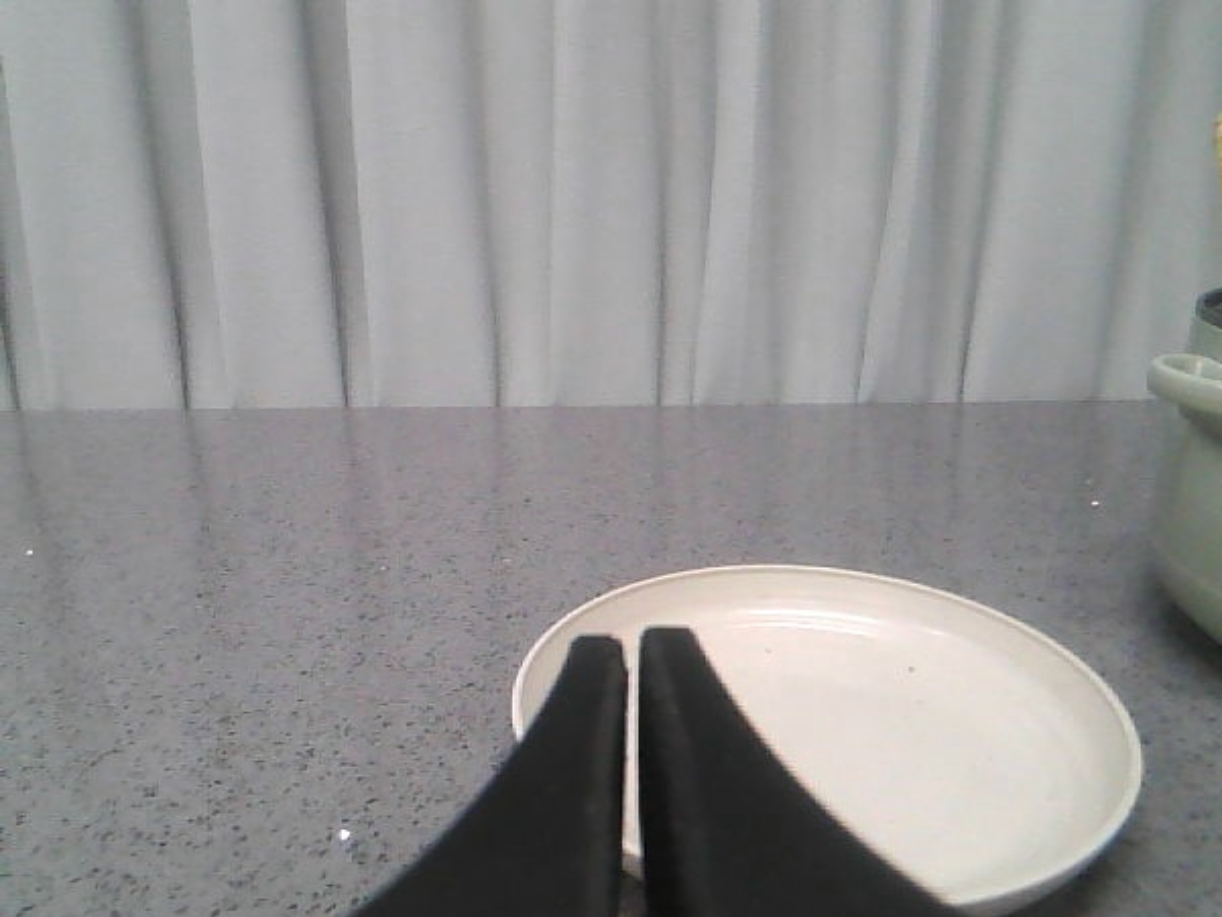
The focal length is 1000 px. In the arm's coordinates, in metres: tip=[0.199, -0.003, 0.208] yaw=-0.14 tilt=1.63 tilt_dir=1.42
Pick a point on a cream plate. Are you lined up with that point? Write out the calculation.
Cream plate: pixel (960, 741)
Where the gripper would land if lowered straight down: below the picture
Error right in the picture ~ 0.115 m
Error up in the picture ~ 0.182 m
Picture right, in the arm's axes = (cos(yaw), sin(yaw)) = (cos(-0.14), sin(-0.14)) = (0.990, -0.140)
Picture up, in the arm's axes = (-sin(yaw), cos(yaw)) = (0.140, 0.990)
Move = error right * picture right + error up * picture up = 0.115 * (0.990, -0.140) + 0.182 * (0.140, 0.990) = (0.139, 0.164) m
Target = tip + move = (0.199, -0.003) + (0.139, 0.164) = (0.338, 0.161) m
Distance to move = sqrt(0.139**2 + 0.164**2) = 0.215 m
Lined up (within 0.02 m)? 0.215 >= 0.02, so no
